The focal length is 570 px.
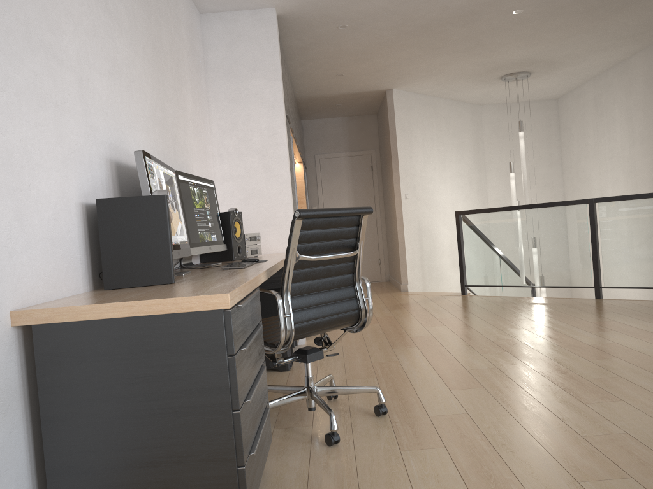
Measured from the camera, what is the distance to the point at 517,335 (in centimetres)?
423

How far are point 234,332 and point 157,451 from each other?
38 cm

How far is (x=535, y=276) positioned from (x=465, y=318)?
4.69ft

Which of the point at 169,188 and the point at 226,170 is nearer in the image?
the point at 169,188

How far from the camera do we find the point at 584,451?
6.89 feet

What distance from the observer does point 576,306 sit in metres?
5.28

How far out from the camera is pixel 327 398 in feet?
9.91

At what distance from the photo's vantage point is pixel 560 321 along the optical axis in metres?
4.60

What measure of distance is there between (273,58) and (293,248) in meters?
2.64

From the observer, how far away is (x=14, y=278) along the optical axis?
156cm

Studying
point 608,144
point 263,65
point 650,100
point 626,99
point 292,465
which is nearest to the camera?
point 292,465

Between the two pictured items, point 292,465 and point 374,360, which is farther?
point 374,360

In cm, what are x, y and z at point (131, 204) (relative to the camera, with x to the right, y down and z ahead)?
(-70, -14, 202)

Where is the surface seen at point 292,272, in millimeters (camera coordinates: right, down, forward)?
(-143, 119, 2378)

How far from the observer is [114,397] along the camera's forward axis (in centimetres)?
153

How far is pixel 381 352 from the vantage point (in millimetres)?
4030

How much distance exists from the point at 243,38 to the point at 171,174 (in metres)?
2.09

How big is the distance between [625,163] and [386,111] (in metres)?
3.13

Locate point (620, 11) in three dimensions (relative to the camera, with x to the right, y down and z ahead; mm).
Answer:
(2713, -2159, 5224)

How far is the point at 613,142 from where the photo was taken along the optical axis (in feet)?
24.4

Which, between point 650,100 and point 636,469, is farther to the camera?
point 650,100

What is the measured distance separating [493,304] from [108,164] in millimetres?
4499

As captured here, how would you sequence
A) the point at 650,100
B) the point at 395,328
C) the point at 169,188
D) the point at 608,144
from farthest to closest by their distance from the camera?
1. the point at 608,144
2. the point at 650,100
3. the point at 395,328
4. the point at 169,188
